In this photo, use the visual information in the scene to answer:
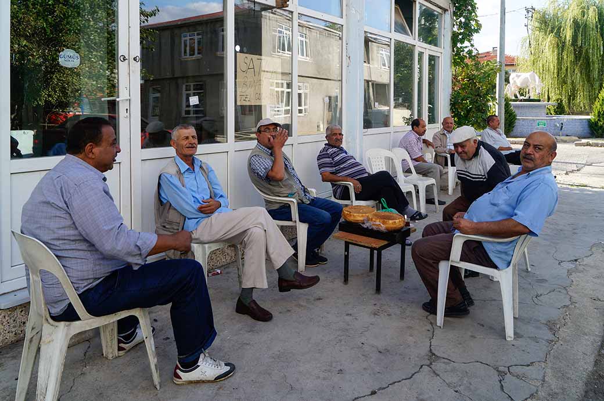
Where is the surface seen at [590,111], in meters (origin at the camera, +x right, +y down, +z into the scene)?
(13.55, -4.20, 24.42)

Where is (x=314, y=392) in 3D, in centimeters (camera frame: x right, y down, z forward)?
(6, 99, 268)

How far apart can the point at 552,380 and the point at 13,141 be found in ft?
11.2

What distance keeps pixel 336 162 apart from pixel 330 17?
197cm

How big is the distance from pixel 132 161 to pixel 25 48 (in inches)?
42.2

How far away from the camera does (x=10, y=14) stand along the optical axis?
3.08 meters

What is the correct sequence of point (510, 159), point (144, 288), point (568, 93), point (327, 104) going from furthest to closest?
1. point (568, 93)
2. point (510, 159)
3. point (327, 104)
4. point (144, 288)

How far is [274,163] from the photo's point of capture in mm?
4555

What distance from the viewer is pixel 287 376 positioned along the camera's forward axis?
283 cm

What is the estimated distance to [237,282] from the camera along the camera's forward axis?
4328mm

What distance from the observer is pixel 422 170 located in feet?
25.8

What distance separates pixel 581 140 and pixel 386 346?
22.1 meters

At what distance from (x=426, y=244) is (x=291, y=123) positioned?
2812mm

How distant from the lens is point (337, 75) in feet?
22.4

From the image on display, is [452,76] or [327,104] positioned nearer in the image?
[327,104]

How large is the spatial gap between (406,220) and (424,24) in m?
6.29

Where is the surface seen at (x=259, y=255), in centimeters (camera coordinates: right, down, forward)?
(-29, 37, 351)

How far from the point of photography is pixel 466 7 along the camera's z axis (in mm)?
10391

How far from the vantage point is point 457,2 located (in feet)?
33.7

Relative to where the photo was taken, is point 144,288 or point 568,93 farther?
point 568,93

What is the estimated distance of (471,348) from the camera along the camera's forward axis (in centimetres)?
320

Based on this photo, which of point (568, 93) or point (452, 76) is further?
point (568, 93)

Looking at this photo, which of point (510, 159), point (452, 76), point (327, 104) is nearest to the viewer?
point (327, 104)
